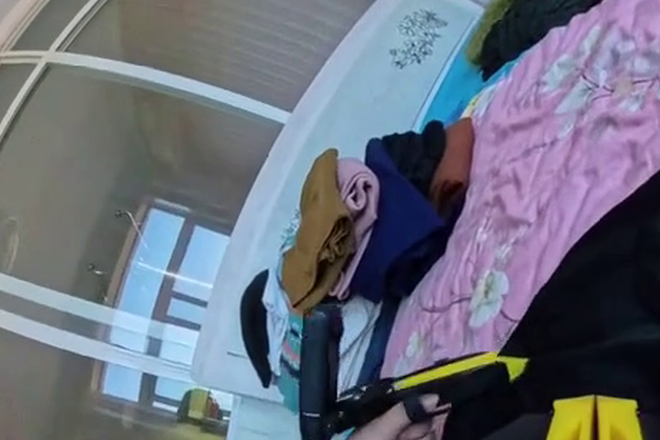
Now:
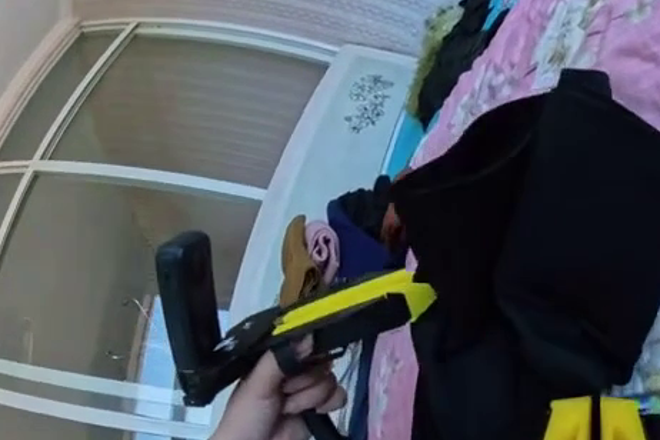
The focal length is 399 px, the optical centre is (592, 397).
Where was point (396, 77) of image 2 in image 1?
[452, 17]
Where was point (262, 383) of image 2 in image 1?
moved
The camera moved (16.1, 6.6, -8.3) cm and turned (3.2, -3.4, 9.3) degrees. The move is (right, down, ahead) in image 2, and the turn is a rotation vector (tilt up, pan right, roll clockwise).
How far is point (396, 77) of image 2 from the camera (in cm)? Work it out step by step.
Same point in image 1: (452, 17)
Lens distortion: too large to triangulate
Estimated depth ~ 158.1 cm
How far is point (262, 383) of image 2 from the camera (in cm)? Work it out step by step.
Same point in image 1: it moved, so can't triangulate
Estimated depth ~ 21.0 cm
